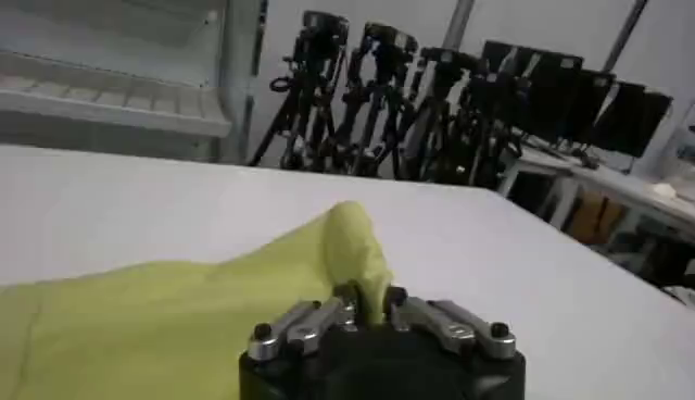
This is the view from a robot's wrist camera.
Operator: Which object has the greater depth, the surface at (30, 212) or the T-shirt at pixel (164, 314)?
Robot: The surface at (30, 212), by depth.
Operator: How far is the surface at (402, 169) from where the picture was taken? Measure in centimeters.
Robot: That's 153.5 centimeters.
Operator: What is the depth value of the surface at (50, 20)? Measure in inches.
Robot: Roughly 38.1 inches.
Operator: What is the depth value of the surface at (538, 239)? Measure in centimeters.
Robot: I'd say 58.1 centimeters.
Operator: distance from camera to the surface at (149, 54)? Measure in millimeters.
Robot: 1092 millimeters.
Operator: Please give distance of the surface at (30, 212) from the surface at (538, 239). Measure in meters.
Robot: I get 0.646 meters.
